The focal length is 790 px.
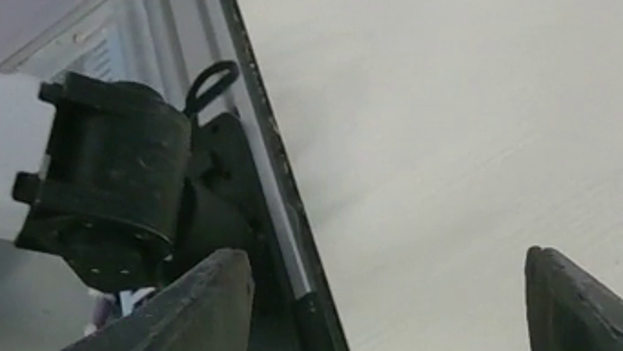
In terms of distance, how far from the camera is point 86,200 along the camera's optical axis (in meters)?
0.353

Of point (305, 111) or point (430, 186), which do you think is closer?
point (430, 186)

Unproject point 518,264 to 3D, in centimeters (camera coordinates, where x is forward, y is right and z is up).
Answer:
(37.8, 10.2, -4.4)

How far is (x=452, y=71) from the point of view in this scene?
449 millimetres

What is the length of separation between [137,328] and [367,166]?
35.5 cm

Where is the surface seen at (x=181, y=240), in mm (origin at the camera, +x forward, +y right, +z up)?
(408, -64, -33)

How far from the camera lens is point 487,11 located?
17.84 inches

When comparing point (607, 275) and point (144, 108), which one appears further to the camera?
point (144, 108)

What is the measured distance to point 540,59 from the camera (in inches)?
16.53

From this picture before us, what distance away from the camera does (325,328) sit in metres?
0.424

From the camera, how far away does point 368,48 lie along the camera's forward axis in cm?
49.3

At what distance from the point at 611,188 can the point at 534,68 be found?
0.281ft

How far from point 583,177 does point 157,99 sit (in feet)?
0.694

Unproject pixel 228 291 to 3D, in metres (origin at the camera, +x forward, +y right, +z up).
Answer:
(0.128, -0.013, -0.019)

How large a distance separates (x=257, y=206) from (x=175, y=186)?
0.099 meters

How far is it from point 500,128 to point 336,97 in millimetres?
115

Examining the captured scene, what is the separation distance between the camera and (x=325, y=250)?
17.57 inches

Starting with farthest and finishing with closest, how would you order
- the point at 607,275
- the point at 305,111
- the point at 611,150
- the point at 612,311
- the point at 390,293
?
the point at 305,111
the point at 390,293
the point at 611,150
the point at 607,275
the point at 612,311

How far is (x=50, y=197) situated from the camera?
0.347 meters

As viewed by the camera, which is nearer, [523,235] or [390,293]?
[523,235]

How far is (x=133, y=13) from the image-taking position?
642mm

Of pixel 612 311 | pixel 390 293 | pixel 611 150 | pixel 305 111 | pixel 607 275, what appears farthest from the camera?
pixel 305 111

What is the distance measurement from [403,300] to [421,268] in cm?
1.9
